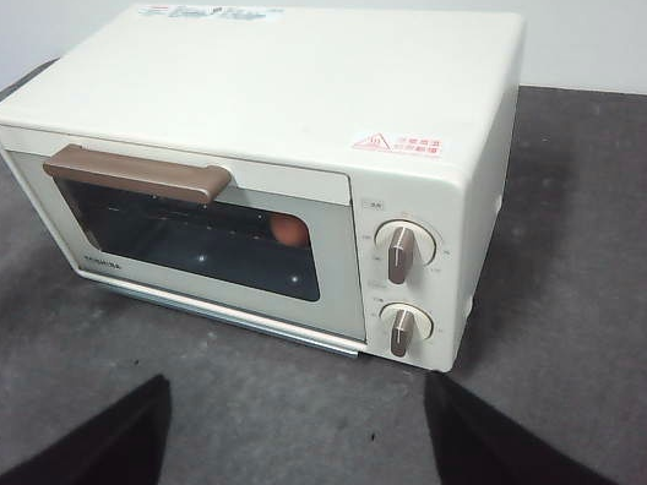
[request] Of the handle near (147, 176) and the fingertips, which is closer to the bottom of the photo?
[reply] The fingertips are closer to the bottom edge than the handle near (147, 176).
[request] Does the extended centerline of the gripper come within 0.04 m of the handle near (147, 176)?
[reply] No
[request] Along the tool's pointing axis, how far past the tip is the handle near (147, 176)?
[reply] Looks like 23.8 cm.
